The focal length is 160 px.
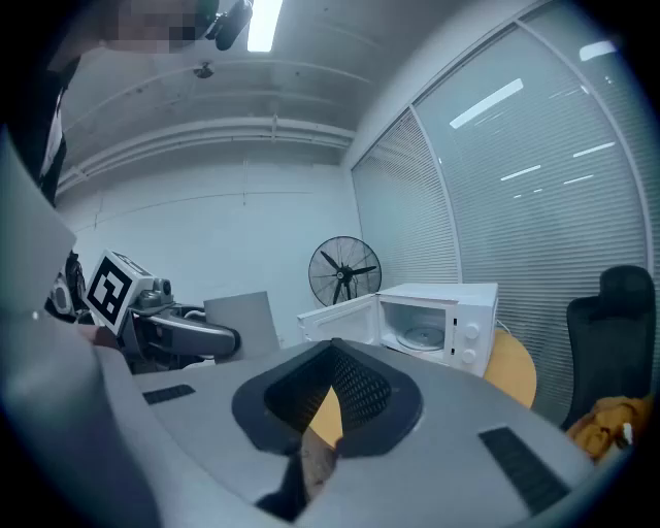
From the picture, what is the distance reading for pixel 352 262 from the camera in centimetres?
155.6

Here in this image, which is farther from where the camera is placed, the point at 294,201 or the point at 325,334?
the point at 294,201

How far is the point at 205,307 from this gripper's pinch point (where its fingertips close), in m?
0.145

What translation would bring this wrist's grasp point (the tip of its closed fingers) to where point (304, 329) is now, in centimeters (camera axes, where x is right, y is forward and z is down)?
(-7.2, 33.4, 14.6)

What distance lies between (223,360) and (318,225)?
1.831 meters

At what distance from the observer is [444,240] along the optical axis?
0.919 metres

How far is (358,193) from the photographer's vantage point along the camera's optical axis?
179.7 cm

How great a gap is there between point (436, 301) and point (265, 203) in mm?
1886

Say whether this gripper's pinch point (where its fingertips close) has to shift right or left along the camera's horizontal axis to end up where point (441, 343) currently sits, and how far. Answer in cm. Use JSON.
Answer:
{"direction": "right", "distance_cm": 42.7}

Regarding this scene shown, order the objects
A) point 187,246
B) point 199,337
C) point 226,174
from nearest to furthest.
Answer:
point 199,337, point 187,246, point 226,174

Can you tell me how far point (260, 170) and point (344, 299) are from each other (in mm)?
1880

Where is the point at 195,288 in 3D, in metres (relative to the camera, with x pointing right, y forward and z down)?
(-1.494, 1.388, 0.280)

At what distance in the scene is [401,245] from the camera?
1299 mm

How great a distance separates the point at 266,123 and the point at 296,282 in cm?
178.5

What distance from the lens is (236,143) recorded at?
162.4cm

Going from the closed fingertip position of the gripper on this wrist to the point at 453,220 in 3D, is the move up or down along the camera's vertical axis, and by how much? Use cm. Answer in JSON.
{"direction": "up", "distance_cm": 32.7}

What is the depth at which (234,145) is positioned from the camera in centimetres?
161.6

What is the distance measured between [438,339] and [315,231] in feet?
5.343

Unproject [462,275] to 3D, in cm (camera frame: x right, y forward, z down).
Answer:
(83.4, 81.9, 8.3)

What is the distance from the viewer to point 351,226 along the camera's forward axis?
6.291 ft

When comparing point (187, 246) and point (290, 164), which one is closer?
point (187, 246)

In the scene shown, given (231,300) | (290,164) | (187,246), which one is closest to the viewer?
(231,300)

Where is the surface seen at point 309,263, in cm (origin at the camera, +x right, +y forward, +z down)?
(-22.7, 164.5, 0.7)

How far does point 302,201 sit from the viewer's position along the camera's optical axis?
1846 millimetres

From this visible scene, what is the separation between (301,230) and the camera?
5.934ft

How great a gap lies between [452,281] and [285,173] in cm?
210.7

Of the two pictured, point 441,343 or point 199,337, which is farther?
point 441,343
